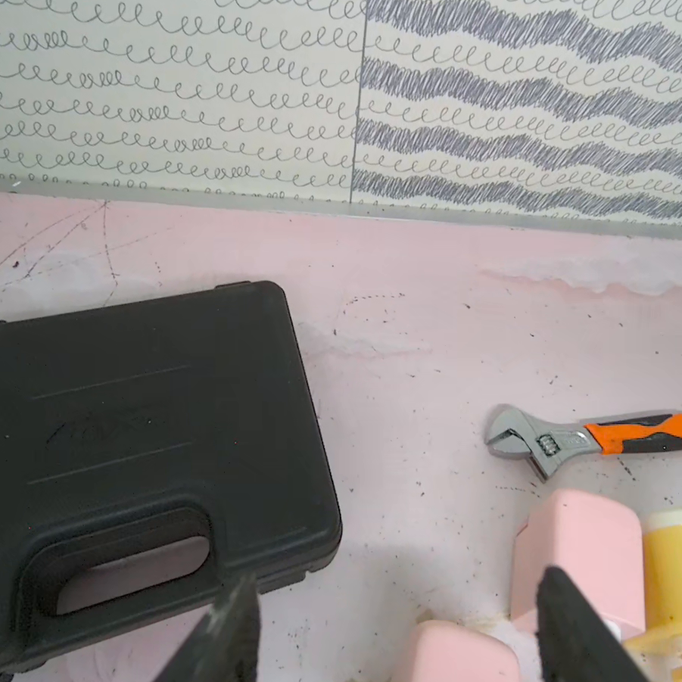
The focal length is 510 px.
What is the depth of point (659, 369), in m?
0.467
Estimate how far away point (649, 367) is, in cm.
46.7
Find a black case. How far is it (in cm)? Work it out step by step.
Pixel: (84, 483)
Opposite edges: (16, 321), (96, 641)
Apparent size = sqrt((96 - 16)^2 + (641 - 321)^2) = 330 px
Physical size: about 18.9 cm
Depth = focal length * physical size / apparent size = 510 * 18.9 / 330 = 29.2 cm
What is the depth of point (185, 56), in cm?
43.8
